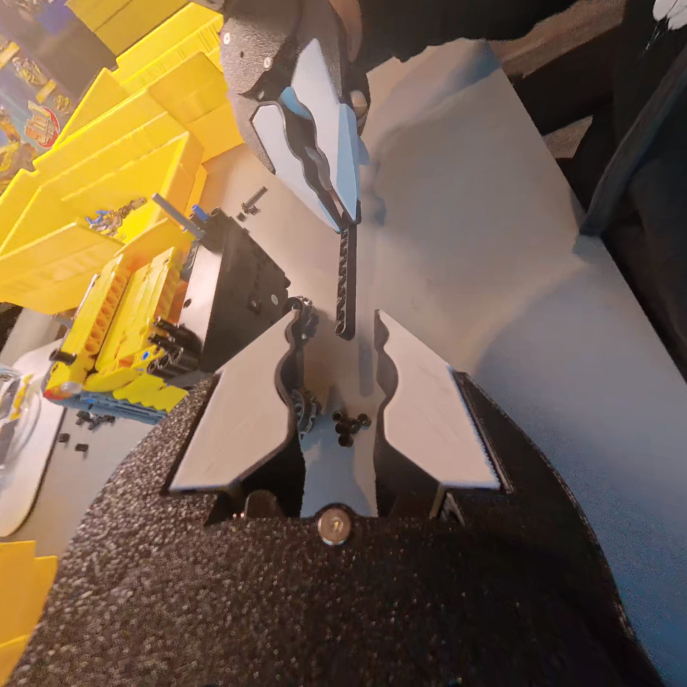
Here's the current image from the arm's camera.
Of the two, point 150,400 and point 1,133, which one is farther back?
A: point 150,400
B: point 1,133
Answer: B
Estimate how far from the lens point 367,354 is.
A: 636 millimeters
B: 210 millimeters
C: 365 millimeters
D: 1107 millimeters
Answer: B
Is it point 443,512 or point 584,296 that's farther from the camera?
A: point 443,512
B: point 584,296
Answer: B
Looking at this photo, is point 60,608 farther from the camera than point 31,226?
A: No
B: Yes
Answer: A
